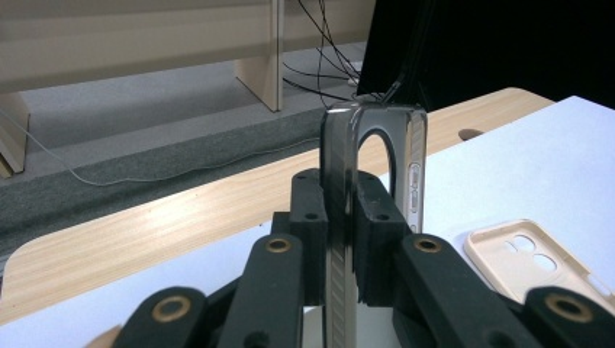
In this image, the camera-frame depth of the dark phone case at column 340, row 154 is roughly 96 mm.
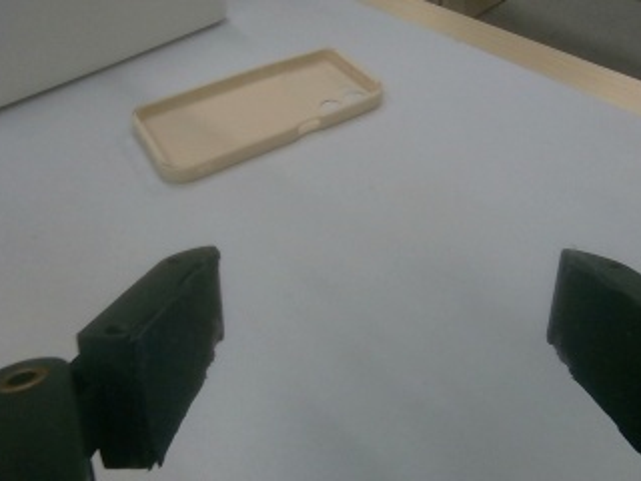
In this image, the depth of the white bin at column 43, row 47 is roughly 314 mm.
